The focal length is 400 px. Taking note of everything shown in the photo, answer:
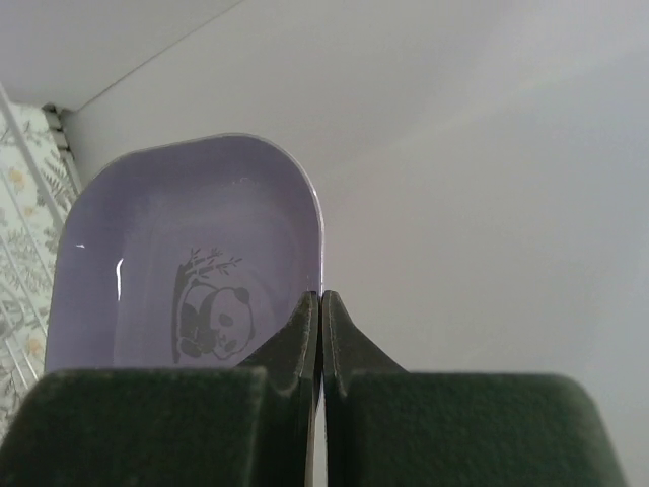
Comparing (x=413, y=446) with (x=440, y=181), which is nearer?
(x=413, y=446)

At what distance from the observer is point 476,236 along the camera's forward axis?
1.409 feet

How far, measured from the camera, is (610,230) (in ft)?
1.281

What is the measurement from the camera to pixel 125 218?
0.707 feet

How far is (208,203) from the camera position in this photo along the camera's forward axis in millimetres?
211

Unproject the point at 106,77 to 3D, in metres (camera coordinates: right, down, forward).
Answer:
(-0.294, -0.230, 0.532)

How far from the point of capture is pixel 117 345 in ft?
0.698

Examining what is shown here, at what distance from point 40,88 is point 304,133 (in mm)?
343

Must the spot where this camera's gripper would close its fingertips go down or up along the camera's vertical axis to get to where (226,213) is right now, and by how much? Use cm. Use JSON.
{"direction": "up", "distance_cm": 3.7}

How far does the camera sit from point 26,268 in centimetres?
41.7

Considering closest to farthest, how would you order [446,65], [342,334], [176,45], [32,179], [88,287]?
1. [342,334]
2. [88,287]
3. [446,65]
4. [32,179]
5. [176,45]

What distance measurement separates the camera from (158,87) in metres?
0.529

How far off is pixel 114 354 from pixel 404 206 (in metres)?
0.330

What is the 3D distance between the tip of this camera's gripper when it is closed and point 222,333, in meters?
0.072

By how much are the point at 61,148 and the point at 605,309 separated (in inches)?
27.27

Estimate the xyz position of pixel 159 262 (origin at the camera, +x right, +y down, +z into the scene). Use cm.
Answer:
(-9.0, 0.8, 21.6)

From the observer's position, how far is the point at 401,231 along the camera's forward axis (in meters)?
0.454

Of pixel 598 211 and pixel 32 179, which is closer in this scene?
pixel 598 211

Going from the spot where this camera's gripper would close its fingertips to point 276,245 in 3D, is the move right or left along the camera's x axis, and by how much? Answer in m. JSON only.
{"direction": "left", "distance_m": 0.022}

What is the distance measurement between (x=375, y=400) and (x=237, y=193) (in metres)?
0.184

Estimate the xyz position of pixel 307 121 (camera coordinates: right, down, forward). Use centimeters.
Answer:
(-2.0, -15.1, 47.6)

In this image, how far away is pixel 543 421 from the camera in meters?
0.032

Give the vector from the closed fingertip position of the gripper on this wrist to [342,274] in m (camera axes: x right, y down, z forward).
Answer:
(0.022, 0.012, 0.325)

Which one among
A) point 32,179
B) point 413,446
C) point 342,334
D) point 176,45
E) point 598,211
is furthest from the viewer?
point 176,45

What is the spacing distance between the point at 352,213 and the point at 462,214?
0.123 meters

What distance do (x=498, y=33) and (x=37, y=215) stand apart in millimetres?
546
